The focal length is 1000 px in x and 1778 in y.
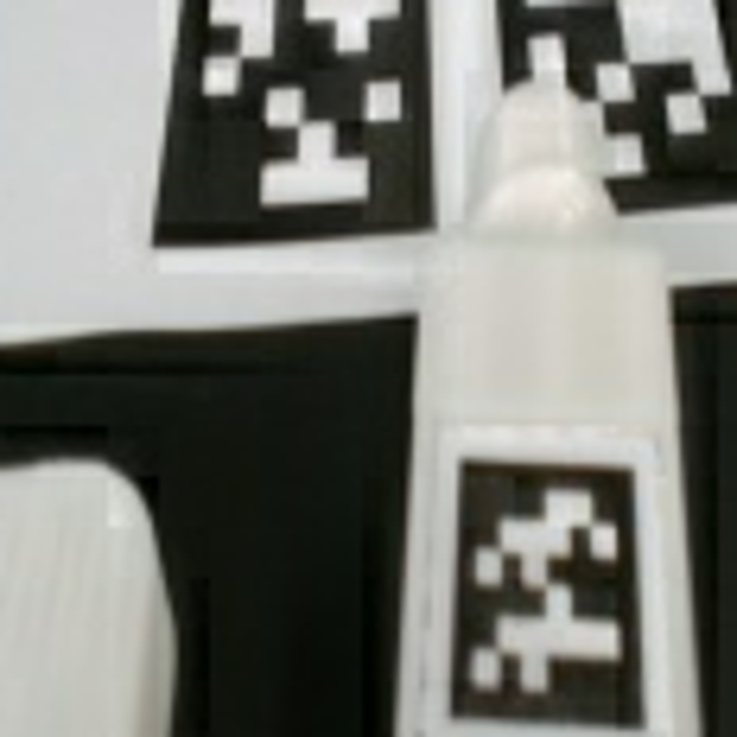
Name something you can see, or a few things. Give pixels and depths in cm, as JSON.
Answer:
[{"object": "marker board", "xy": [9, 155], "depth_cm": 18.7}]

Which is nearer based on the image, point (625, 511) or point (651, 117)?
point (625, 511)

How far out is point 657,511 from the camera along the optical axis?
107 mm

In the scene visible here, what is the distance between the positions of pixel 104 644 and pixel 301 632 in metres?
0.032

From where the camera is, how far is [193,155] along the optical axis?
184mm

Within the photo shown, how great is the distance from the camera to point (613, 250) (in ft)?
0.407

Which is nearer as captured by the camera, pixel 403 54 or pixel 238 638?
pixel 238 638

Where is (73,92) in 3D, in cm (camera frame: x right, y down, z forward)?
(-5.4, -2.8, 19.4)

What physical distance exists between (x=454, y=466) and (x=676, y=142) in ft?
0.275

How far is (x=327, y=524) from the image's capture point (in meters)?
0.148

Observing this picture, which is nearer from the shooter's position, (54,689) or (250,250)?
(54,689)

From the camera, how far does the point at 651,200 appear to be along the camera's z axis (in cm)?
17.1

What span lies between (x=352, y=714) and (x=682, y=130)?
0.089 meters

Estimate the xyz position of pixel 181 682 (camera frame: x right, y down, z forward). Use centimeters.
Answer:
(-2.5, 2.4, 13.8)

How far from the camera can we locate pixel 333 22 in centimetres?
19.8

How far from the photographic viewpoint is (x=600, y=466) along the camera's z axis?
0.110 m

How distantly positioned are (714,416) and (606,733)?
0.063 m

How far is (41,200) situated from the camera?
7.15 inches
